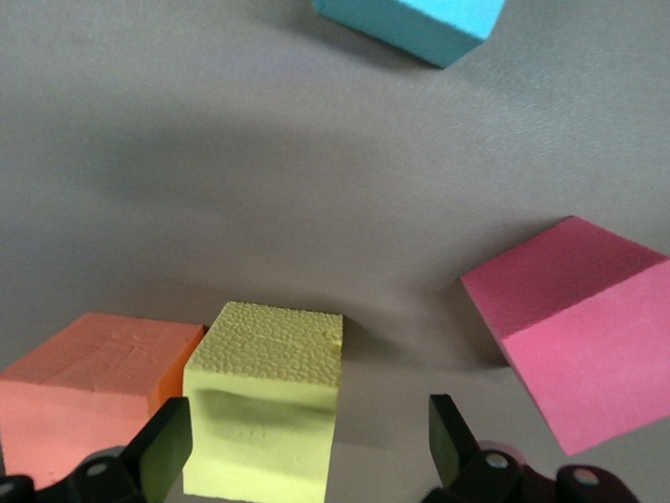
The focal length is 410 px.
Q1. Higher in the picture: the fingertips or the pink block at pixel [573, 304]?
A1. the pink block at pixel [573, 304]

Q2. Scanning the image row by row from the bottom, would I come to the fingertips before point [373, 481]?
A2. no

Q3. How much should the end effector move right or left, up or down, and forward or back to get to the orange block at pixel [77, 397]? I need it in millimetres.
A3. left: 91 mm, then up: 4 mm, then back: 5 mm

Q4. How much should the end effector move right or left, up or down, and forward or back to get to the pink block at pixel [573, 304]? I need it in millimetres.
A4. right: 89 mm, then up: 46 mm, then back: 25 mm

